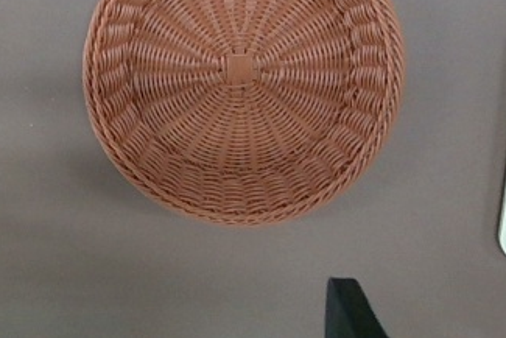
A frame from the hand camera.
**Relative to the gripper, is the basket at (242, 64) on the left?**
no

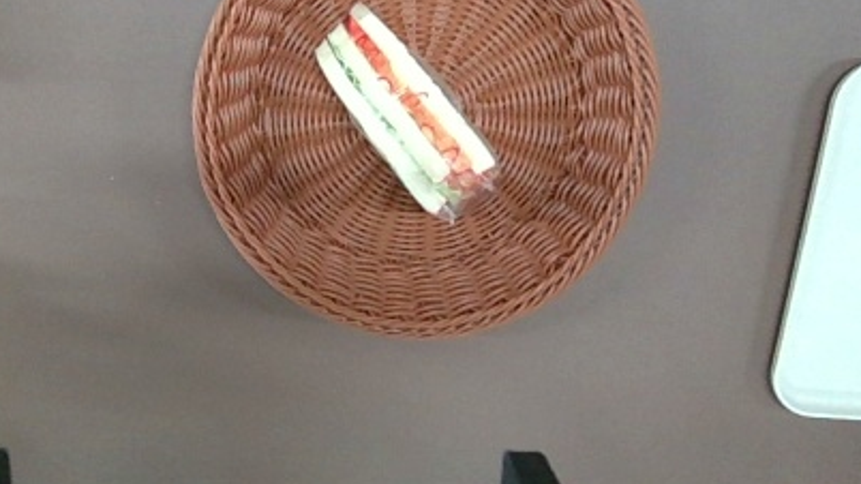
**Relative to the gripper, is the round reddish-brown wicker basket at (577, 189) on the left?**
no

